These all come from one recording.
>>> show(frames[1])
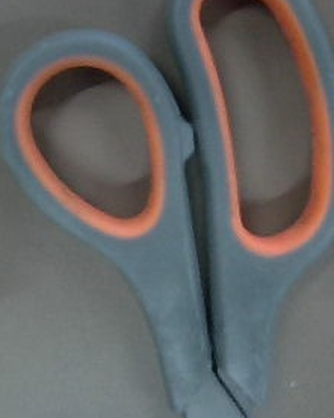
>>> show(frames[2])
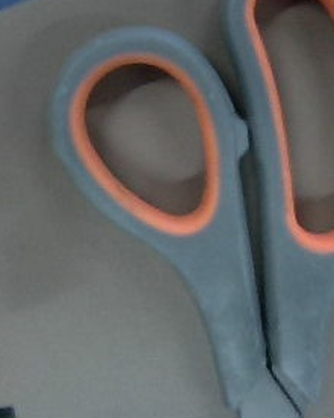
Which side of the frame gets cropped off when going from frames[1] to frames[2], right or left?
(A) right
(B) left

A

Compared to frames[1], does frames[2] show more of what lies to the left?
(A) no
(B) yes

B

